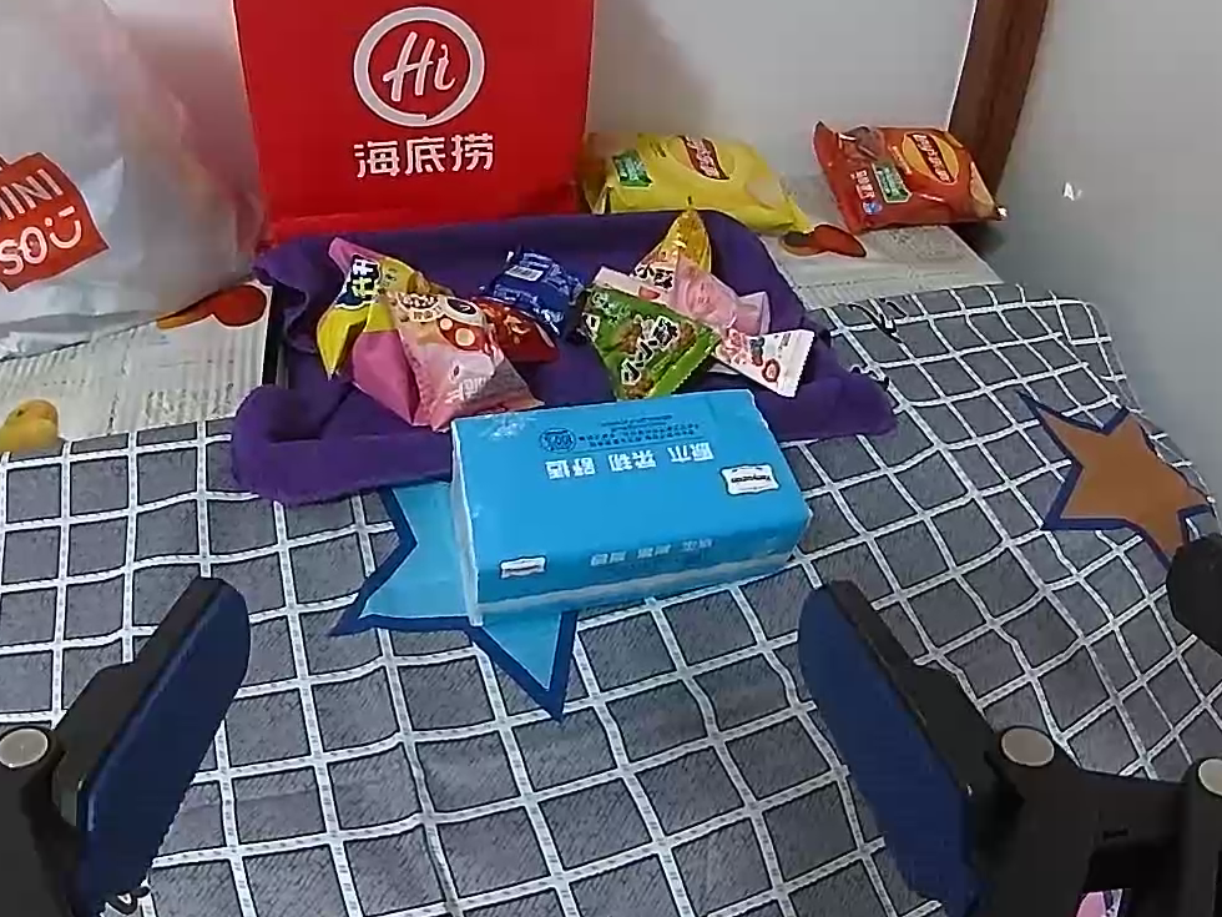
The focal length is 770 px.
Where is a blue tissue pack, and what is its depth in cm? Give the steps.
Pixel: (620, 500)
Edges: (452, 522), (792, 474)
Apparent size = √((792 − 452)² + (522 − 474)²) = 343 px
Physical size ≈ 15.8 cm
Distance = focal length × physical size / apparent size = 770 × 15.8 / 343 = 35.5 cm
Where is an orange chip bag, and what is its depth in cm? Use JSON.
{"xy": [907, 176], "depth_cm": 63.2}
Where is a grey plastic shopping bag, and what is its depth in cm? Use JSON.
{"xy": [15, 139], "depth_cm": 36.5}
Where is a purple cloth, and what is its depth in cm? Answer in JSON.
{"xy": [302, 438], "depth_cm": 40.6}
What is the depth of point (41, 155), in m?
0.380
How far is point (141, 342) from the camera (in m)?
0.488
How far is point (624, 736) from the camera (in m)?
0.302
